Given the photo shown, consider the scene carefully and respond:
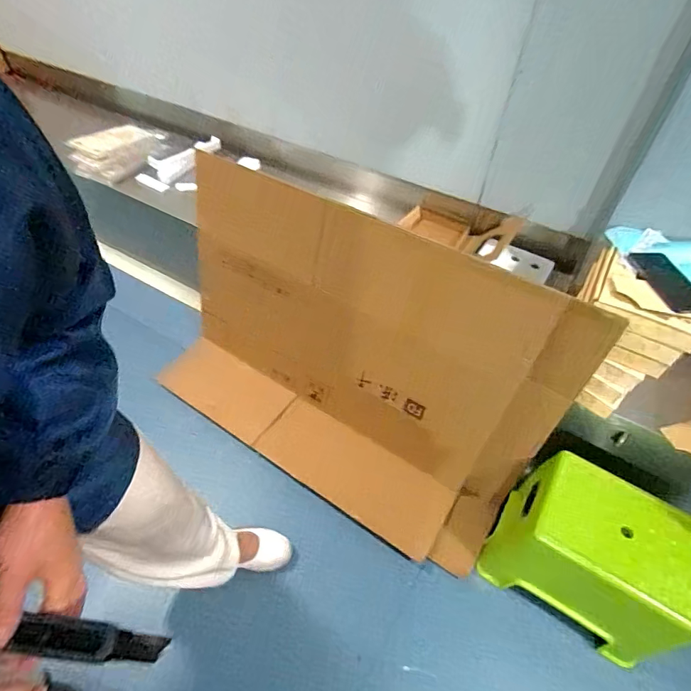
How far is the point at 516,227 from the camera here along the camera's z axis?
3.805 ft

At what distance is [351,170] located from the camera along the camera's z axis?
138.5cm

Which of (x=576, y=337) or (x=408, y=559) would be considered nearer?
(x=576, y=337)

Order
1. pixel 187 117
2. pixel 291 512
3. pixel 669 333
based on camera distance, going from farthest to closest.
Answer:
pixel 187 117 > pixel 291 512 > pixel 669 333

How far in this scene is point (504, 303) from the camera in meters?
0.87

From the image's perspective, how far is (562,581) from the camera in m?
0.94

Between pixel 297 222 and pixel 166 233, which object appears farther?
pixel 166 233

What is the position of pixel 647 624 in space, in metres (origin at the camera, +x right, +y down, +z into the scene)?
(0.612, 0.566, 0.855)

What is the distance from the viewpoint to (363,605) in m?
1.01

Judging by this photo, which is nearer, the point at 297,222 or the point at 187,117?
the point at 297,222

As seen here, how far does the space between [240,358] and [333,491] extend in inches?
21.02

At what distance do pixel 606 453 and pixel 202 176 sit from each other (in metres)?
1.21

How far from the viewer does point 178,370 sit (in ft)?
4.54

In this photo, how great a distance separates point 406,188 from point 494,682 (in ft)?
4.30

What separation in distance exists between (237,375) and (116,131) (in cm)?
89.4

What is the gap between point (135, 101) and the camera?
158.2 cm

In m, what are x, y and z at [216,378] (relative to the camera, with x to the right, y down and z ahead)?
(-0.418, 0.107, 1.365)

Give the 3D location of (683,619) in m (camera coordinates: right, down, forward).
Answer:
(0.607, 0.492, 0.757)

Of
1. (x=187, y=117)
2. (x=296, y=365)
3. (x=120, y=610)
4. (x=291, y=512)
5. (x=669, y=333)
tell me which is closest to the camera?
(x=669, y=333)

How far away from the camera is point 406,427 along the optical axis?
1.17 meters

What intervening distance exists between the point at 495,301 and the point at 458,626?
2.509 ft

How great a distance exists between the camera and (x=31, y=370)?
0.34m

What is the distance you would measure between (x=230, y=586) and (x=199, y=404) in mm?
527
